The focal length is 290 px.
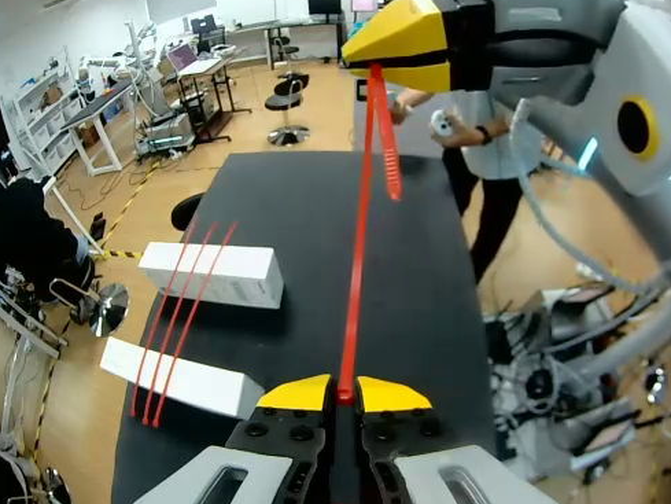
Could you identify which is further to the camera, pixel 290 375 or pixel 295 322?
pixel 295 322

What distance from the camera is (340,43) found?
3.74 metres

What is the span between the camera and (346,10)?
332.6 cm

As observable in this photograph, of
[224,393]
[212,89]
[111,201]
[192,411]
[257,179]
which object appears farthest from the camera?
[212,89]

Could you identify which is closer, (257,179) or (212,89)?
(257,179)

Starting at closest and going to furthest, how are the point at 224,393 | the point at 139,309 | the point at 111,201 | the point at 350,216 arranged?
the point at 224,393, the point at 350,216, the point at 139,309, the point at 111,201

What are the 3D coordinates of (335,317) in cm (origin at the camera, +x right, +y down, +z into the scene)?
(0.0, 12.1, 52.7)

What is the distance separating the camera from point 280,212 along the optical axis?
70.2 centimetres

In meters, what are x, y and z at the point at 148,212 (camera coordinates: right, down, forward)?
(-1.459, -0.310, 1.921)

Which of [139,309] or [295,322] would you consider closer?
[295,322]

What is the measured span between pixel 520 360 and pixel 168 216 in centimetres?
231.6

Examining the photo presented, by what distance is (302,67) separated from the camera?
383.3 centimetres

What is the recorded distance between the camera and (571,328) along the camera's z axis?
85.7 centimetres

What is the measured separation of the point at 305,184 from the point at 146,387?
611 millimetres

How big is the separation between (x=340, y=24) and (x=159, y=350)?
4752 mm

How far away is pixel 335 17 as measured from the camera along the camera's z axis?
10.979ft

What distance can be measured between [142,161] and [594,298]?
357.5 centimetres

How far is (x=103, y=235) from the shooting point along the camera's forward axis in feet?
5.89

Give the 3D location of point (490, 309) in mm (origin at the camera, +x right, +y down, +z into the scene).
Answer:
(791, 297, 1320)

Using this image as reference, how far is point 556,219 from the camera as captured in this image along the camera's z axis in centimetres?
170.1

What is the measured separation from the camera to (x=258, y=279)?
456 mm

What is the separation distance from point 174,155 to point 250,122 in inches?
32.97

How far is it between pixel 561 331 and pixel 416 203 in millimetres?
823
